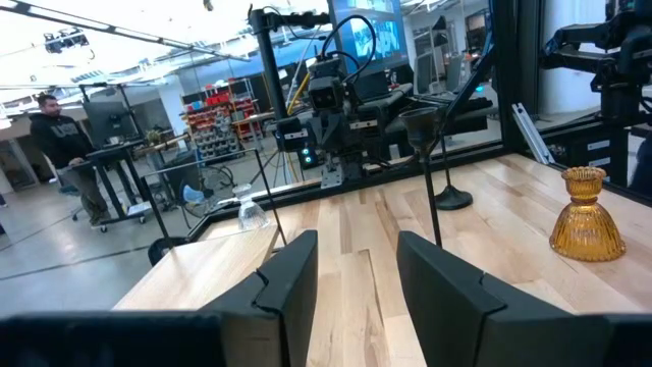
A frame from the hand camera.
The scene depth at the point at (162, 92) is 368 cm.
Measured from the camera, the closer of the point at (591, 331) and the point at (457, 325) is the point at (591, 331).
From the viewpoint of this photo, the point at (443, 315) is 7 cm away.
Along the camera's viewing axis, the point at (161, 97) is 369 cm out.
The point at (465, 308) lies at roughly 6 cm from the camera.
The point at (417, 302) sits 9 cm from the camera.
